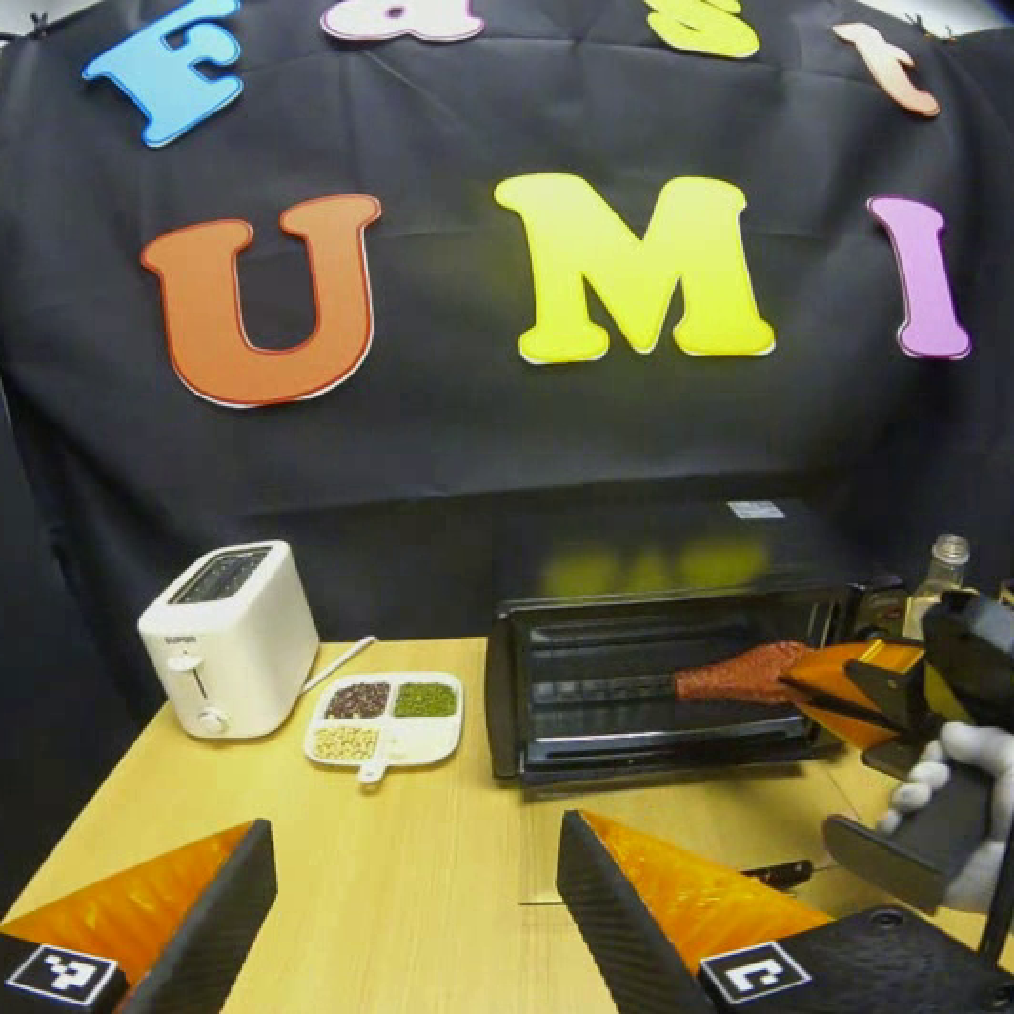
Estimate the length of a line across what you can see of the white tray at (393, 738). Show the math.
Physical size ≈ 15.1 cm
Edge pixels: (306, 733), (462, 722)
Apparent size = √((462 - 306)² + (733 - 722)²) = 156 px
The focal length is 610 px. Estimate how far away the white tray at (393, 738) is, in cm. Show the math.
Distance = focal length × physical size / apparent size = 610 × 15.1 / 156 = 59.0 cm
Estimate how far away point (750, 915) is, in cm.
8.5
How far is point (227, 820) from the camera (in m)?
0.465
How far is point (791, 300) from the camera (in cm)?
60.6
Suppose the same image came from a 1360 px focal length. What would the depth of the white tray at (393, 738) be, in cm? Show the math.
Distance = focal length × physical size / apparent size = 1360 × 15.1 / 156 = 131.6 cm
